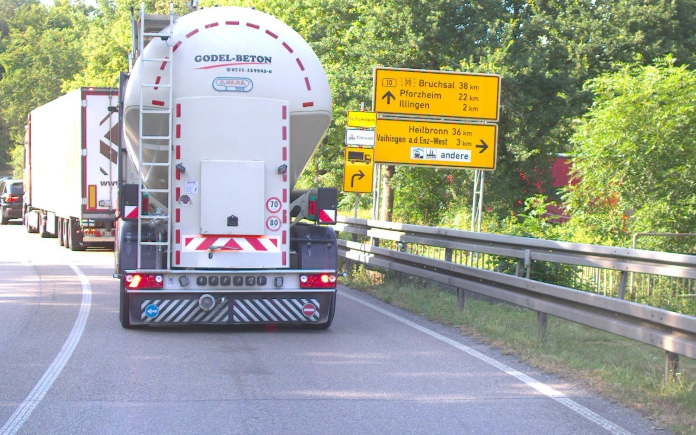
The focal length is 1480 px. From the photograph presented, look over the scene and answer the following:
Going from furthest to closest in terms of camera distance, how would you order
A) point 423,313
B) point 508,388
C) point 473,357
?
point 423,313
point 473,357
point 508,388

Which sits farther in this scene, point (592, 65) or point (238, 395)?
point (592, 65)

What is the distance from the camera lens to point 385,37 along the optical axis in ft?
126

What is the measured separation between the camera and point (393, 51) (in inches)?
1477

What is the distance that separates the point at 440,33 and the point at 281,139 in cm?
2072

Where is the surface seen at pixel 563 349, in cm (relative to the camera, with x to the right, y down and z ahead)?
(221, 134, 1521)

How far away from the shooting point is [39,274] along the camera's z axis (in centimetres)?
2788

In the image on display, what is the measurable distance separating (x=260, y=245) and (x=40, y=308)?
4563mm

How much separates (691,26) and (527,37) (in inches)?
170

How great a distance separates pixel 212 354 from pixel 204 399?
3.32 metres

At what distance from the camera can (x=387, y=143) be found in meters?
29.2

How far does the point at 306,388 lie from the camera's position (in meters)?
12.3

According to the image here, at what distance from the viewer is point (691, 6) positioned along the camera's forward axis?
3879 centimetres

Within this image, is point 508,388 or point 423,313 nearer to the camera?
point 508,388

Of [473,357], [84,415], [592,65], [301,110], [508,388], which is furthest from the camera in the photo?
[592,65]

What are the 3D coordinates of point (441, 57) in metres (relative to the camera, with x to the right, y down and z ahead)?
(2.41, -4.09, 38.25)

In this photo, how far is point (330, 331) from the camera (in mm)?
17500

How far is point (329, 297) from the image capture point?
55.2ft

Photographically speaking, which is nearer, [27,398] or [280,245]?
[27,398]

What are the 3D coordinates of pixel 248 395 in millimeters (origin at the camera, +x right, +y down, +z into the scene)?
(-791, 1407, 11824)

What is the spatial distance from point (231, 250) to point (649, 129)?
14.3 meters

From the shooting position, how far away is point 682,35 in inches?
1526

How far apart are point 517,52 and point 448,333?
19913 mm
